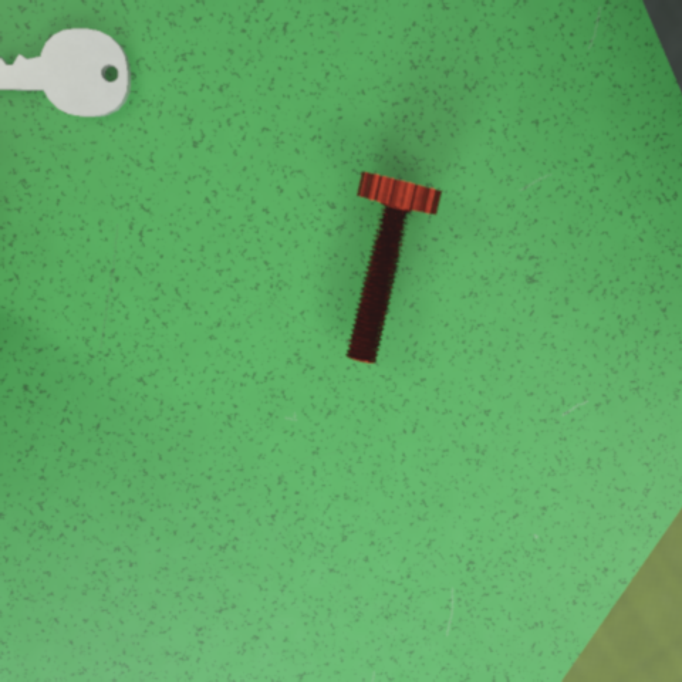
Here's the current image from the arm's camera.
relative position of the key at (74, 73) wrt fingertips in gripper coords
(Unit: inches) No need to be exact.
left: 3 inches, up: 2 inches, forward: 4 inches
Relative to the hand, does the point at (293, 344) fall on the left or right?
left
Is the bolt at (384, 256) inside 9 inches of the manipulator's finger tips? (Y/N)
Y
